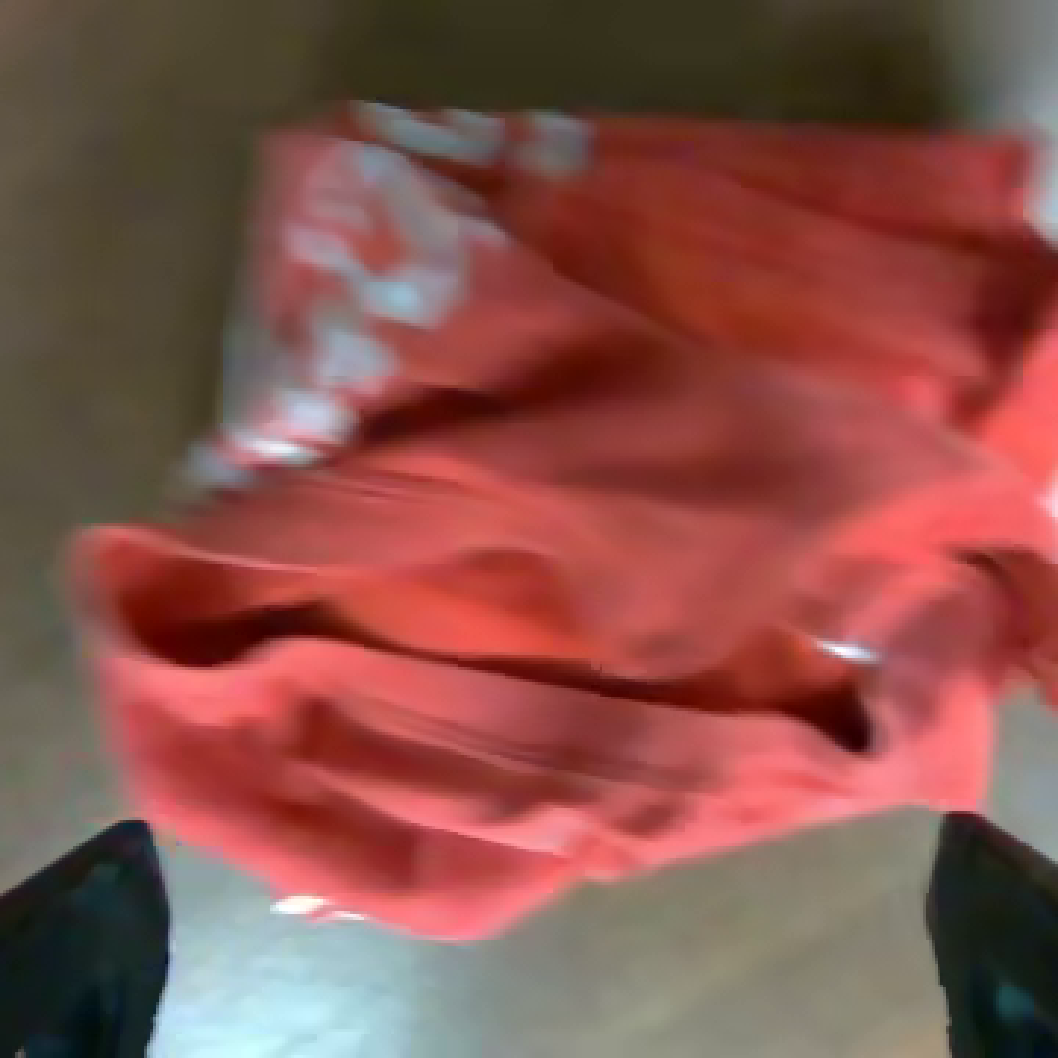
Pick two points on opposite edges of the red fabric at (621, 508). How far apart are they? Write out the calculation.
Real size ≈ 17.6 cm
Endpoints: (609, 874), (635, 122)
Size in the image = √((635 - 609)² + (874 - 122)²) = 752 px
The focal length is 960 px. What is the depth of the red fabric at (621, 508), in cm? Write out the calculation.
Distance = focal length × real size / size in the image = 960 × 17.6 / 752 = 22.5 cm
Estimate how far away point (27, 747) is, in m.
0.28
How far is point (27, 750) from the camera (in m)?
0.28
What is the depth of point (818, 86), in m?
0.24
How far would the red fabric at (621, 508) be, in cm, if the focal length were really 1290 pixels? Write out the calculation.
Distance = focal length × real size / size in the image = 1290 × 17.6 / 752 = 30.2 cm
